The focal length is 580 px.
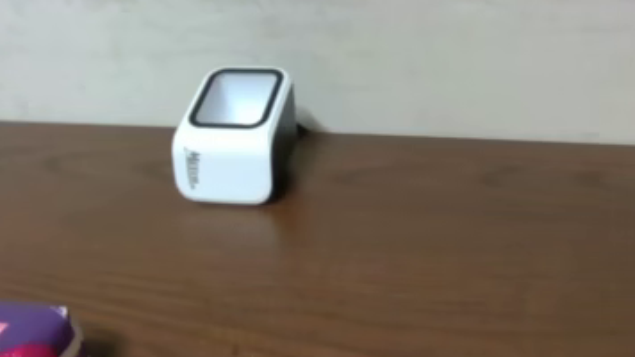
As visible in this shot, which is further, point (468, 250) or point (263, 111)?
point (263, 111)

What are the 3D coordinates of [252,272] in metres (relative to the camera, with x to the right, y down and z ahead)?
(-0.046, 0.068, 0.418)

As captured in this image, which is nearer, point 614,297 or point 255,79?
point 614,297

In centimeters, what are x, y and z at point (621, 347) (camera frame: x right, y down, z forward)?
(17.8, 9.8, 31.8)

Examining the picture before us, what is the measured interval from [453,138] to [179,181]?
0.280 meters

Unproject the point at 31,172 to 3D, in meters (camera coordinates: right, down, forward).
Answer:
(-0.283, -0.005, 0.600)

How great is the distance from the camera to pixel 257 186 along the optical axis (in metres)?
0.493

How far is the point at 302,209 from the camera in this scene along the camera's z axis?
49.3cm

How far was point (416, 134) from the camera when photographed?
0.615 m

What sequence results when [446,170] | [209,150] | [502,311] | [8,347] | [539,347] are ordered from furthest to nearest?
[446,170] → [209,150] → [502,311] → [539,347] → [8,347]

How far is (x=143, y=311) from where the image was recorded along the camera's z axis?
38.8 centimetres

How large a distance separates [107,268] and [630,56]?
0.489 metres

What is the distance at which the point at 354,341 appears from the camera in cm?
34.3

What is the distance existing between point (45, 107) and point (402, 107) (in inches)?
16.83

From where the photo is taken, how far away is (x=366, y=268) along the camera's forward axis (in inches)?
16.16

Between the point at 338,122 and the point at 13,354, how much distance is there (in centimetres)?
41.3

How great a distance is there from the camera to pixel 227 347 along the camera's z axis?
0.350m

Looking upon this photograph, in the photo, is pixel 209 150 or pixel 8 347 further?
pixel 209 150

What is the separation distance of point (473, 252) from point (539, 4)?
257 mm

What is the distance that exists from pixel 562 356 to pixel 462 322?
0.062 m

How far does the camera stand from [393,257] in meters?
0.419

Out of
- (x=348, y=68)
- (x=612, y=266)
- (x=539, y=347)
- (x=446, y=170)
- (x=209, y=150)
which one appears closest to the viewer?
(x=539, y=347)

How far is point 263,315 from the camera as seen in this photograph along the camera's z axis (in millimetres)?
373
